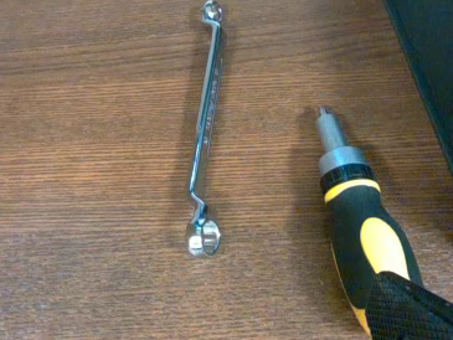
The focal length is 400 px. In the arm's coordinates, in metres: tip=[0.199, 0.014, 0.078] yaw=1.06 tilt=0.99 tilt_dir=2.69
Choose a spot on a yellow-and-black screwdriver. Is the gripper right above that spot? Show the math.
Yellow-and-black screwdriver: pixel (371, 250)
Where the gripper would land: (196, 339)
Error right in the picture ≈ 0.071 m
Error up in the picture ≈ 0.028 m
Picture right, in the arm's axes = (cos(yaw), sin(yaw)) = (cos(1.06), sin(1.06)) = (0.489, 0.872)
Picture up, in the arm's axes = (-sin(yaw), cos(yaw)) = (-0.872, 0.489)
Move = error right × picture right + error up × picture up = 0.071 × (0.489, 0.872) + 0.028 × (-0.872, 0.489) = (0.010, 0.076) m
New position = tip + move = (0.199, 0.014) + (0.010, 0.076) = (0.209, 0.090) m
Length of the move = √(0.010² + 0.076²) = 0.077 m
Lined up (within 0.02 m)? 0.077 ≥ 0.02, so no
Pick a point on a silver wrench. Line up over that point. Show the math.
Silver wrench: pixel (202, 235)
Where the gripper would land: (196, 339)
Error right in the picture ≈ 0.005 m
Error up in the picture ≈ 0.045 m
Picture right, in the arm's axes = (cos(yaw), sin(yaw)) = (cos(1.06), sin(1.06)) = (0.489, 0.872)
Picture up, in the arm's axes = (-sin(yaw), cos(yaw)) = (-0.872, 0.489)
Move = error right × picture right + error up × picture up = 0.005 × (0.489, 0.872) + 0.045 × (-0.872, 0.489) = (-0.037, 0.026) m
New position = tip + move = (0.199, 0.014) + (-0.037, 0.026) = (0.162, 0.040) m
Length of the move = √((-0.037)² + 0.026²) = 0.045 m
Lined up already (within 0.02 m)? 0.045 ≥ 0.02, so no
